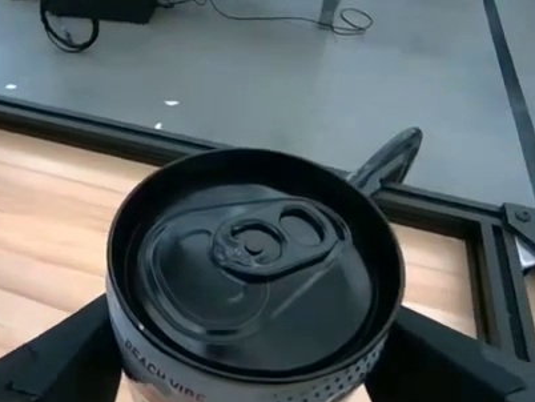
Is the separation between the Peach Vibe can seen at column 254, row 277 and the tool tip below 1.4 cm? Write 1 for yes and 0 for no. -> 0
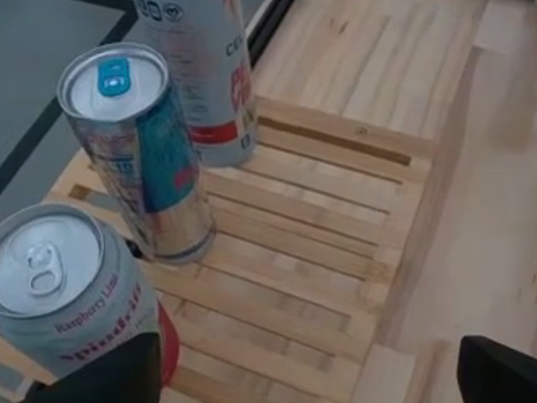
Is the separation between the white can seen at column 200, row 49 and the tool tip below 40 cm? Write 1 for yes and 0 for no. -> 1
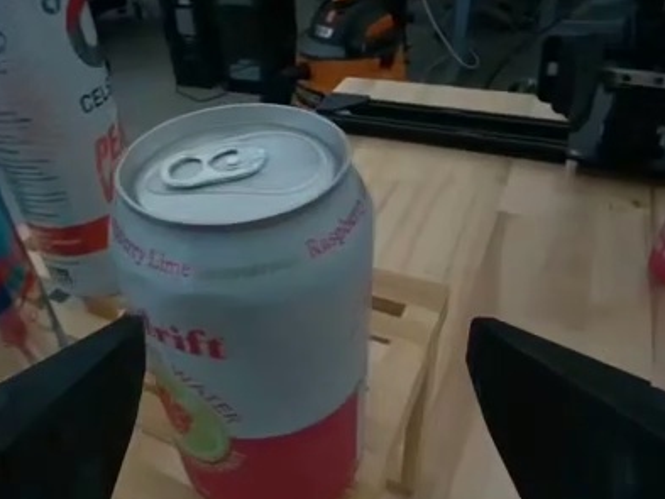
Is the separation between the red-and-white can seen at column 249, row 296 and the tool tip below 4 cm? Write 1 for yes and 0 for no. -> 1
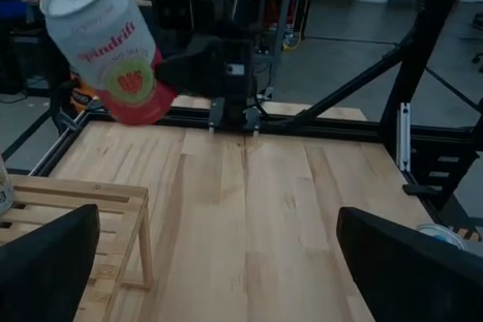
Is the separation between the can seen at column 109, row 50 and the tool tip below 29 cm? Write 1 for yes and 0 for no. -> 1
